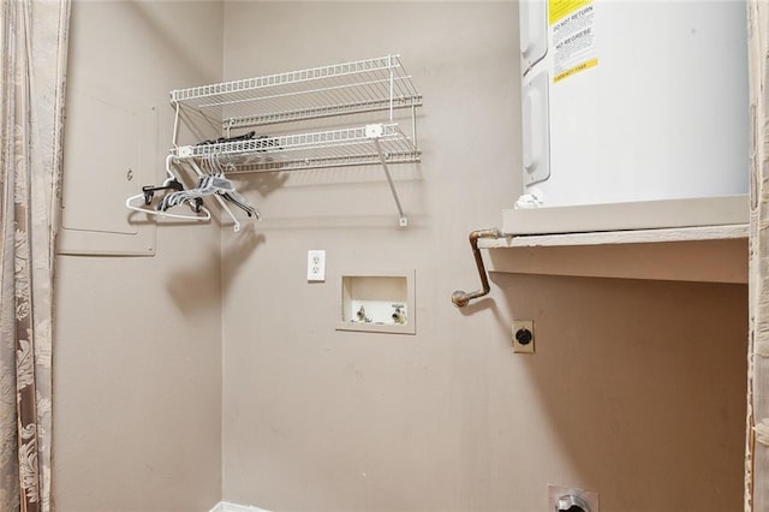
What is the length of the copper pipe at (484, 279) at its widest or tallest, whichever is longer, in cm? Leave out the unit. 25
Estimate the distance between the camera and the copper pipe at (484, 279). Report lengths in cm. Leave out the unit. 136
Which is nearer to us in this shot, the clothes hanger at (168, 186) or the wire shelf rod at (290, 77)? clothes hanger
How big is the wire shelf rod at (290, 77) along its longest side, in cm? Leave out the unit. 79
